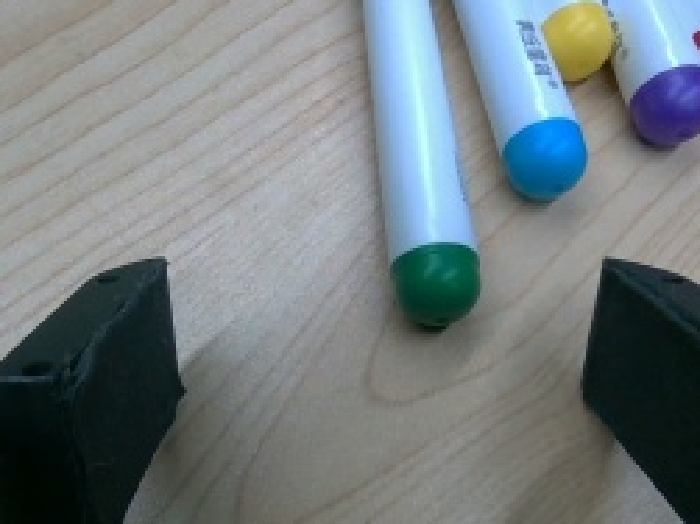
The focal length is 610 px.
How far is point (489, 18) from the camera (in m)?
0.12
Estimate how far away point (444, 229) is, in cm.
9.9
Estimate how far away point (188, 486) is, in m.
0.10
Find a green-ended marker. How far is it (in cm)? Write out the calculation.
Position in the image: (436, 282)
Edge pixels: (381, 160), (456, 152)
Size in pixels = sqrt((456 - 381)^2 + (160 - 152)^2) = 75 px
True size ≈ 1.3 cm
Depth = focal length * true size / size in pixels = 610 * 1.3 / 75 = 10.6 cm
